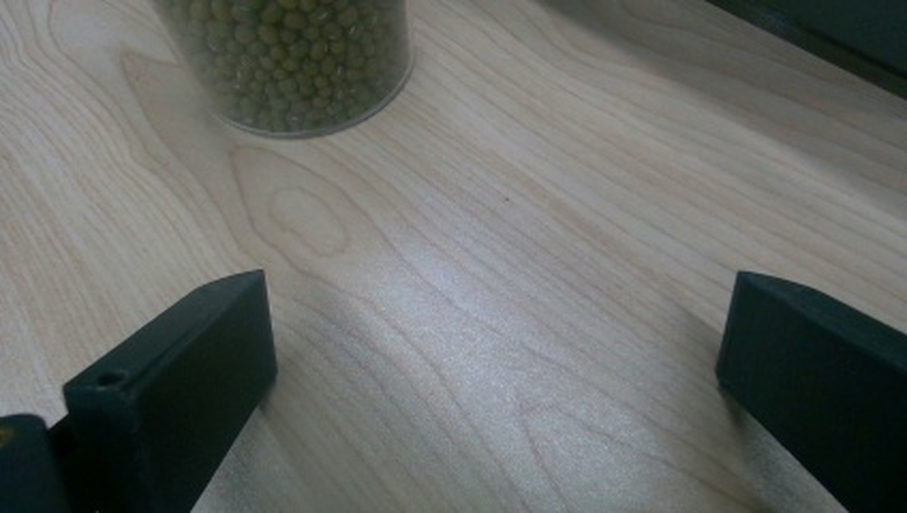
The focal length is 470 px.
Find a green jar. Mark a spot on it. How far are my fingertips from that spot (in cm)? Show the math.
Where the fingertips would meet: pixel (489, 283), depth ≈ 11.2 cm
Green jar: pixel (300, 63), depth ≈ 10.2 cm
Ahead = object depth - fingertip depth = 10.2 - 11.2 = -1.0 cm
Right of the fingertips ≈ -4.2 cm
Down from the fingertips ≈ -4.9 cm
Distance = √(ahead² + right² + down²) = √((-1.0)² + (-4.2)² + (-4.9)²) = 6.5 cm
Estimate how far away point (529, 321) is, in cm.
9.5
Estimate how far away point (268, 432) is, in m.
0.087
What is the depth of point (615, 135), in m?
0.117
